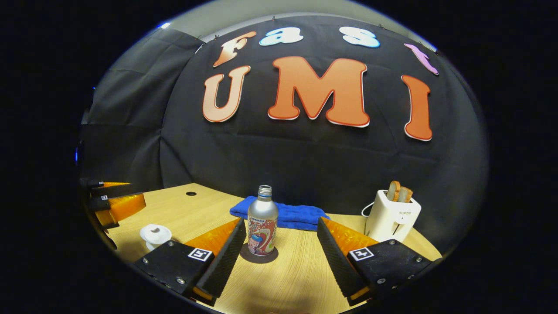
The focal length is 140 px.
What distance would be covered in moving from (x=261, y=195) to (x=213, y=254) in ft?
0.554

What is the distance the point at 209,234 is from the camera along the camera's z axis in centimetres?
9.6

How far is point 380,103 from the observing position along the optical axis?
0.337 meters

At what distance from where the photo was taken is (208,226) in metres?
0.326

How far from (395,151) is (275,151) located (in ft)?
1.412

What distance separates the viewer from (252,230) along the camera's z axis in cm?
22.9

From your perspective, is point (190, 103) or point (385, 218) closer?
point (385, 218)

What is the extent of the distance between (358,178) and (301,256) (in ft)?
1.096

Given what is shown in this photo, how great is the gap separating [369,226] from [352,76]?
0.555 meters

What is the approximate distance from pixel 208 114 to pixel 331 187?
2.165ft

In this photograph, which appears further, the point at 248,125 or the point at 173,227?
the point at 248,125

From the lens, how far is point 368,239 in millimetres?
81

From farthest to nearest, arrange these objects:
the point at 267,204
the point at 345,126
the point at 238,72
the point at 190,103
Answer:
the point at 190,103
the point at 238,72
the point at 345,126
the point at 267,204

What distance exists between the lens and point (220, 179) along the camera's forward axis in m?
0.621

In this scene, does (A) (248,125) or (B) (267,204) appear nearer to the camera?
(B) (267,204)

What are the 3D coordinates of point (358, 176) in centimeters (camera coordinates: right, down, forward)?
(26.6, 6.2, 42.3)

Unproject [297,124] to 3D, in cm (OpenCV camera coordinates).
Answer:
(6.0, -13.9, 45.4)

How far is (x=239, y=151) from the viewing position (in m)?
0.559

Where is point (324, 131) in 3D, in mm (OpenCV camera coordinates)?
(143, -105, 430)

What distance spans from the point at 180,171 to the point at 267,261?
30.70 inches

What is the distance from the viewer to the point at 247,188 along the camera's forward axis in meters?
0.579

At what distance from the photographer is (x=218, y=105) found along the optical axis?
1.863 ft

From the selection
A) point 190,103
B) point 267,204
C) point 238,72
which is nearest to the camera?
point 267,204
